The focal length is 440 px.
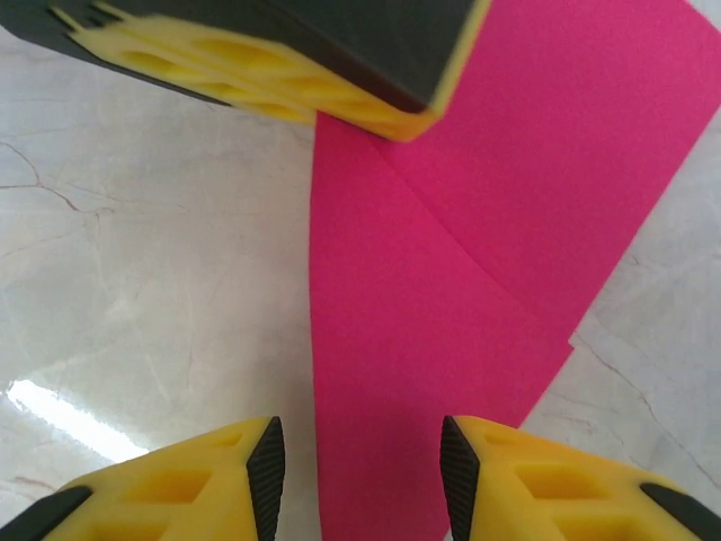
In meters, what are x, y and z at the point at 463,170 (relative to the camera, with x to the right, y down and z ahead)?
(0.029, -0.027, 0.119)

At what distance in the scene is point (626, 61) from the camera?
0.128 metres

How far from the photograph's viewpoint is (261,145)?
0.118 meters

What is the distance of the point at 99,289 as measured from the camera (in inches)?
4.35

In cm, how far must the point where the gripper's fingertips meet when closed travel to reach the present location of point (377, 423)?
1.9

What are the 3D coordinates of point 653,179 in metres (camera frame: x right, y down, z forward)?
(0.085, -0.026, 0.125)

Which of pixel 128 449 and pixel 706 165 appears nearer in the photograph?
pixel 128 449

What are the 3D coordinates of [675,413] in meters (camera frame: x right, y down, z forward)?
(0.087, 0.038, 0.119)

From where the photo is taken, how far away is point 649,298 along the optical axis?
4.79 inches

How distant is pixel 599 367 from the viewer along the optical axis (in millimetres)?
118

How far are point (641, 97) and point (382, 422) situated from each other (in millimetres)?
118

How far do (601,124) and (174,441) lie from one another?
14.3 cm

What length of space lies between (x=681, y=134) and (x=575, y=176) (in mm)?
36

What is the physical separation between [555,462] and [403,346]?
0.049 metres

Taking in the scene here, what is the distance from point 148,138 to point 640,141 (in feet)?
0.448

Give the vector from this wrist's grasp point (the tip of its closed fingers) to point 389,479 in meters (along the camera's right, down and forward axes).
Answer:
(0.007, 0.017, 0.018)

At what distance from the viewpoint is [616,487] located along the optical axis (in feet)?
0.200

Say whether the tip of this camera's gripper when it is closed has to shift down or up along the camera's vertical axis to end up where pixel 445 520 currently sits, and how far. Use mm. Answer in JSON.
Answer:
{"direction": "down", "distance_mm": 27}

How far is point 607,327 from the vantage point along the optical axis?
0.120m

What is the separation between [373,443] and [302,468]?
0.019 m

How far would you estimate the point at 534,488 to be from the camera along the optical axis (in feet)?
0.228

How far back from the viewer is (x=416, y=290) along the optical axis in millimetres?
114

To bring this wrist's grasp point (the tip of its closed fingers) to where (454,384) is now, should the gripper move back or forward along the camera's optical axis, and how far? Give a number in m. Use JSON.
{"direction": "forward", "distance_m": 0.020}

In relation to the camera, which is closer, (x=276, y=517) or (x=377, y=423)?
(x=276, y=517)
